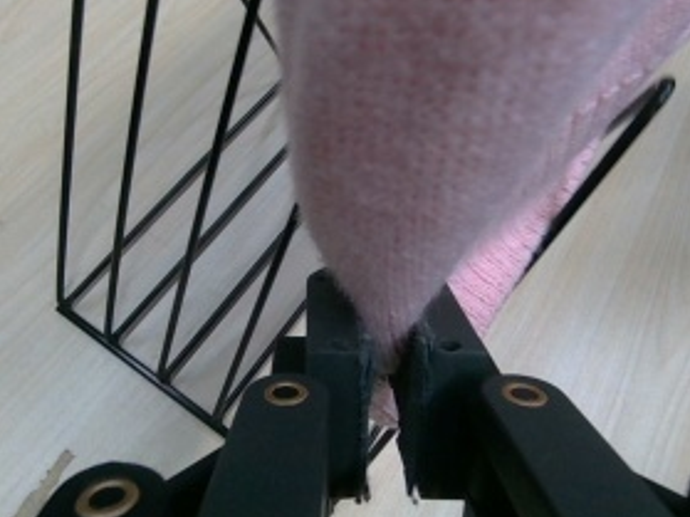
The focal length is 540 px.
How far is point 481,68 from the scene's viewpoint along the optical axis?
0.062 metres

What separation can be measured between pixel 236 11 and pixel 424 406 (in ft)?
1.129

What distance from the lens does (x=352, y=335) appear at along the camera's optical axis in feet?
0.280

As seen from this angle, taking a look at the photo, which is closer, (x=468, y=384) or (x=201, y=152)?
(x=468, y=384)

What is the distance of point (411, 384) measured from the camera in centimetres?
8.5

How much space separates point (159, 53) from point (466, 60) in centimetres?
32.2

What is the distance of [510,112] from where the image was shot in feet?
0.212

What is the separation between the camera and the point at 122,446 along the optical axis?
0.235 meters

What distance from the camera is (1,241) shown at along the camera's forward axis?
27.1 centimetres

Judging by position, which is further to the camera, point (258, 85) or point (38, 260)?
point (258, 85)

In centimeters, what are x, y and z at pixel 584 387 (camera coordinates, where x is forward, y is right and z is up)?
(27.5, 12.2, -6.6)

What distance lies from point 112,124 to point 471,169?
11.48 inches

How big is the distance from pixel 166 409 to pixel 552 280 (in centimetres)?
21.2

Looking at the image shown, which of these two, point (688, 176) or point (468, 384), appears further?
point (688, 176)

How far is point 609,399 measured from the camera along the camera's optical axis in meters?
0.274

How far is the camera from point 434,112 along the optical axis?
2.62 inches

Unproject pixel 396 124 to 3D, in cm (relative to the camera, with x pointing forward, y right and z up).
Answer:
(6.9, 0.7, 1.7)

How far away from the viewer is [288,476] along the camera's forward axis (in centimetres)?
5.7

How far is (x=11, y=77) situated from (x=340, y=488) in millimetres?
340

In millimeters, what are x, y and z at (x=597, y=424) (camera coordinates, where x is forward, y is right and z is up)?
(268, 125, -82)

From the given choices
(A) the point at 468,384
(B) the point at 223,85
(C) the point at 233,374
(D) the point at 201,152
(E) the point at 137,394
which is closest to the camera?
(A) the point at 468,384

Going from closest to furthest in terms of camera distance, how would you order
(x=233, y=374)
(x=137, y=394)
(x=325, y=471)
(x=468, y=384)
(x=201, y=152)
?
(x=325, y=471)
(x=468, y=384)
(x=233, y=374)
(x=137, y=394)
(x=201, y=152)

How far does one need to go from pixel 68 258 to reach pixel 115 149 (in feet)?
0.232
